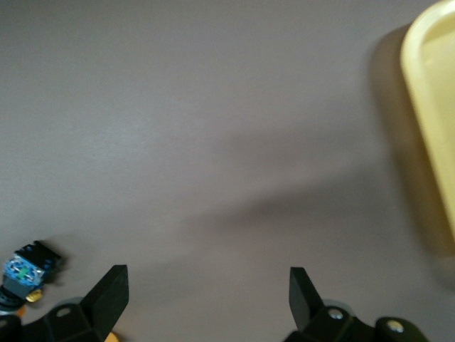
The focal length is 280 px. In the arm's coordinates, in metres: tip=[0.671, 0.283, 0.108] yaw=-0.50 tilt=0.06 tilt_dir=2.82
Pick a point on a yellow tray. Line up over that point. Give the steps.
Yellow tray: pixel (429, 44)
Spot straight below the gripper: (224, 218)
Error right in the picture ≈ 0.181 m
Error up in the picture ≈ 0.158 m
Picture right, in the arm's axes = (cos(yaw), sin(yaw)) = (cos(-0.50), sin(-0.50)) = (0.878, -0.479)
Picture up, in the arm's axes = (-sin(yaw), cos(yaw)) = (0.479, 0.878)
Move = error right × picture right + error up × picture up = 0.181 × (0.878, -0.479) + 0.158 × (0.479, 0.878) = (0.235, 0.052) m
Target = tip + move = (0.671, 0.283) + (0.235, 0.052) = (0.906, 0.335) m
Length of the move = √(0.235² + 0.052²) = 0.241 m
Lined up before moving (within 0.02 m)? 0.241 ≥ 0.02, so no
